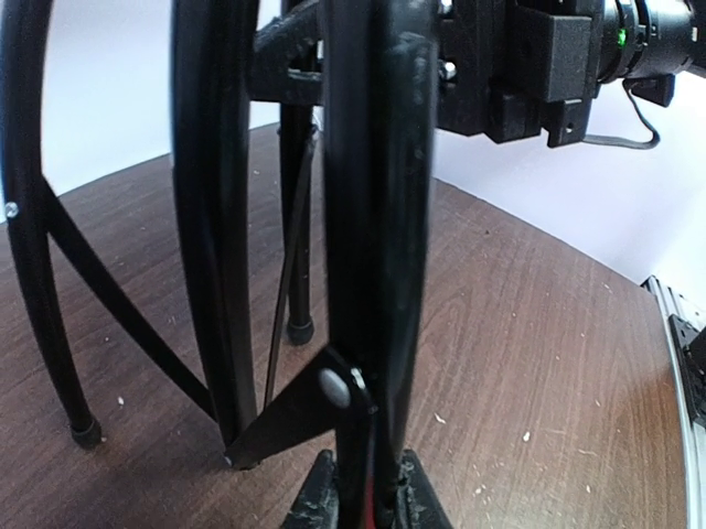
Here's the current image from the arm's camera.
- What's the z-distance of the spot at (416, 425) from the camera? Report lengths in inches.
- 9 in from the camera.
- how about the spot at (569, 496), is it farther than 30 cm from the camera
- no
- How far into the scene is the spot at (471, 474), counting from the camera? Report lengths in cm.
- About 20 cm from the camera.
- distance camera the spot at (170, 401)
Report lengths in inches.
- Somewhere near 8 in.
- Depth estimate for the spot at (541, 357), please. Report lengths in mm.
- Close to 299 mm.
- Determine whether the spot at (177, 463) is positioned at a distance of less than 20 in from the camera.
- yes
